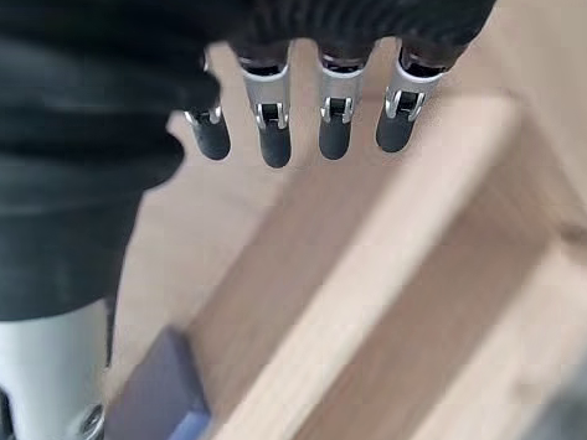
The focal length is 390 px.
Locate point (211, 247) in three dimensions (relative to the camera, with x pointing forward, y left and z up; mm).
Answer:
(649, 138, -46)

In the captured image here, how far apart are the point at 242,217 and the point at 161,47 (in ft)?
1.997

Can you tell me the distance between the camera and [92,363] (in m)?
0.075

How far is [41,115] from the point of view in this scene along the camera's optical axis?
0.045 m

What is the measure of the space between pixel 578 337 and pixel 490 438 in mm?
197

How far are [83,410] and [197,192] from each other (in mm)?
545

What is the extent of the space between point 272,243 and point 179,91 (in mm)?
530

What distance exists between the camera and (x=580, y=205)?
0.462 meters

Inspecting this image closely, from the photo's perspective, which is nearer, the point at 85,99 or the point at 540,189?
the point at 85,99

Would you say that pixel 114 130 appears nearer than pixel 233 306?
Yes

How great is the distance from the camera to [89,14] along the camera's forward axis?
0.137 ft

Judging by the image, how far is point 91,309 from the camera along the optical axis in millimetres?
67

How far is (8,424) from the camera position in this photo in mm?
66

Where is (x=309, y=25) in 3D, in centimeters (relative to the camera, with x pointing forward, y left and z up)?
(7.0, -0.3, 3.3)

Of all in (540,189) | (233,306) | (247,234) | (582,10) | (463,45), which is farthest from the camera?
(247,234)

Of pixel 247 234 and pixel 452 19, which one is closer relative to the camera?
pixel 452 19

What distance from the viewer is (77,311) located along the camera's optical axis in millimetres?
63

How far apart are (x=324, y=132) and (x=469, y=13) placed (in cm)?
13.2

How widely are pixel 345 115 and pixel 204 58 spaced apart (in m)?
0.132

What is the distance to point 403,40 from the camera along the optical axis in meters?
0.084

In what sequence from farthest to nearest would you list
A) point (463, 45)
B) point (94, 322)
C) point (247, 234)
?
point (247, 234) > point (463, 45) > point (94, 322)

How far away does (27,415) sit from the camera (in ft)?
0.218

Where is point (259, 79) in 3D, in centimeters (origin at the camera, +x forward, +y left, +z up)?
(14.8, 1.3, 5.1)
